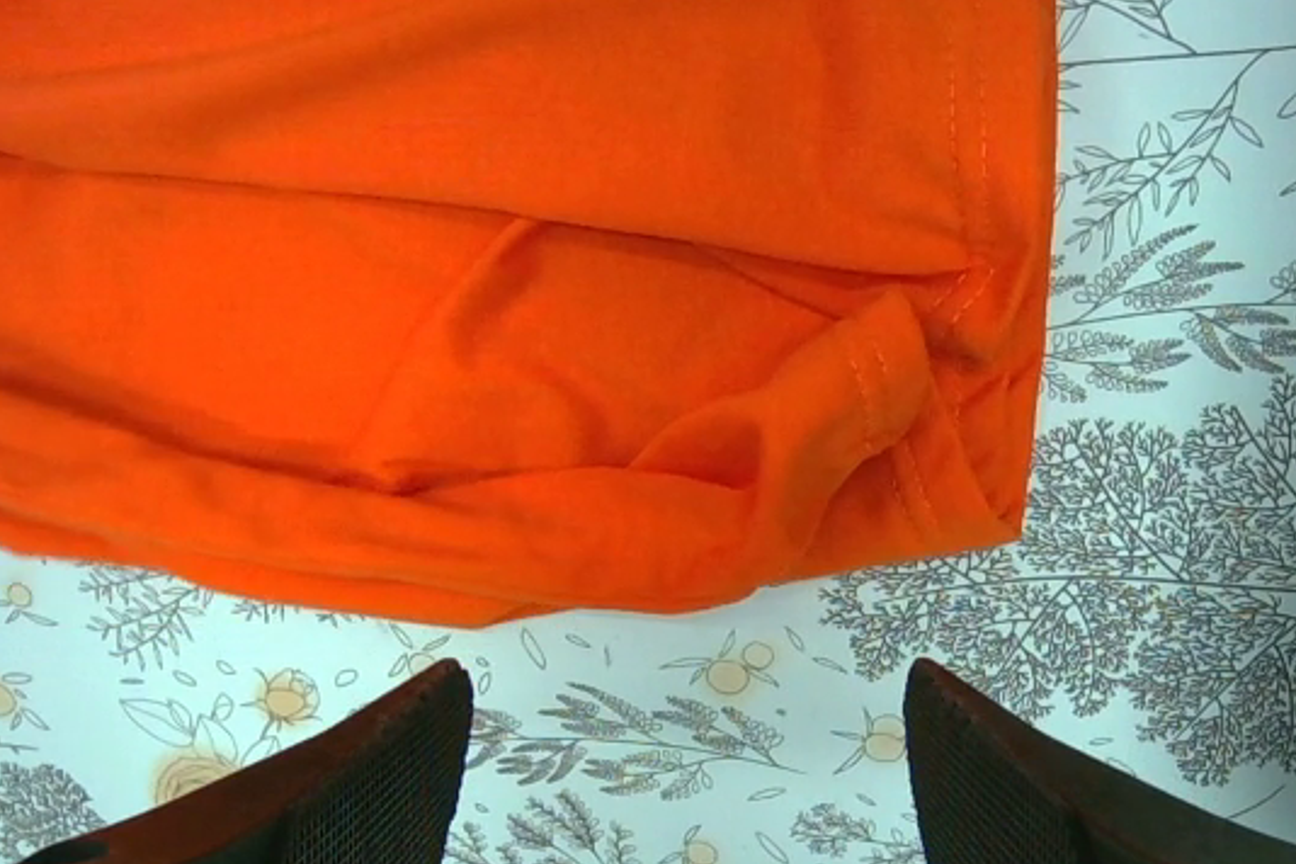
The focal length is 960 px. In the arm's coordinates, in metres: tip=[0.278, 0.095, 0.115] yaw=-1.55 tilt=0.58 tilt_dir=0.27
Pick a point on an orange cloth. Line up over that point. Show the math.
Orange cloth: at (467, 292)
Spot straight below the gripper: (738, 545)
Error right in the image ≈ -0.067 m
Error up in the image ≈ 0.054 m
Image right, in the arm's axes = (cos(yaw), sin(yaw)) = (cos(-1.55), sin(-1.55)) = (0.021, -1.000)
Image up, in the arm's axes = (-sin(yaw), cos(yaw)) = (1.000, 0.021)
Move = error right · image right + error up · image up = -0.067 · (0.021, -1.000) + 0.054 · (1.000, 0.021) = (0.053, 0.068) m
New position = tip + move = (0.278, 0.095) + (0.053, 0.068) = (0.331, 0.163) m
Distance to move = √(0.053² + 0.068²) = 0.086 m
Lined up already (within 0.02 m)? 0.086 ≥ 0.02, so no
